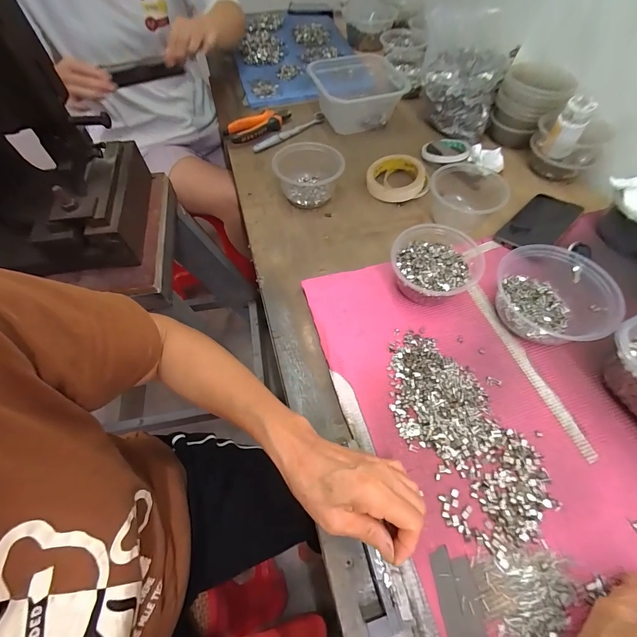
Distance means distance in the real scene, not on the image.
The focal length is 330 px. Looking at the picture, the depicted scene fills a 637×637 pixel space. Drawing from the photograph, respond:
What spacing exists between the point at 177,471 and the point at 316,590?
0.653 metres

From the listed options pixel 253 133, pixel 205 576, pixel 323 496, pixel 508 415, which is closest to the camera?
pixel 323 496

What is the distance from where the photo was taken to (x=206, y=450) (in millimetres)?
535

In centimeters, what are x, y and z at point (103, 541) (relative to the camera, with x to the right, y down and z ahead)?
(-16.1, 16.7, 24.4)

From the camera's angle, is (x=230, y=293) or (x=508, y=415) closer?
(x=508, y=415)

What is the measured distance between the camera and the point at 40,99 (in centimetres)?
40.2

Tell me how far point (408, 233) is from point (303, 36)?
0.745m

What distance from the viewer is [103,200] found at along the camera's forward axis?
1.618 ft

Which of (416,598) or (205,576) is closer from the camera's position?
(416,598)

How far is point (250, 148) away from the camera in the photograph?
634mm

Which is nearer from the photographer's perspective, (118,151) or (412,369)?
(412,369)

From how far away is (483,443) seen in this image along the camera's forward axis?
1.138 ft

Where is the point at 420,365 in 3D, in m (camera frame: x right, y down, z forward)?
(0.122, 0.056, 0.390)

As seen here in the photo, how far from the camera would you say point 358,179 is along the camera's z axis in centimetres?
60.3

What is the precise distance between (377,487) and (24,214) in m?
0.612

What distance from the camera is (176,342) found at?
1.151 feet

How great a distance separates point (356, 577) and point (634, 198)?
1.915 ft

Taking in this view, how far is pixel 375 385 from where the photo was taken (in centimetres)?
38.7

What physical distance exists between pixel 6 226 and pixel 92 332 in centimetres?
39.3

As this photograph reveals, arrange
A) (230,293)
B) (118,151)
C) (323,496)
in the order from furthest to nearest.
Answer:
(230,293), (118,151), (323,496)

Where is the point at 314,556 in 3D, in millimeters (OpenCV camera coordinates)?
(-11, 617, 844)

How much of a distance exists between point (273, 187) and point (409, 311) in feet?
1.089

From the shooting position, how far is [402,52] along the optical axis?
0.786 m
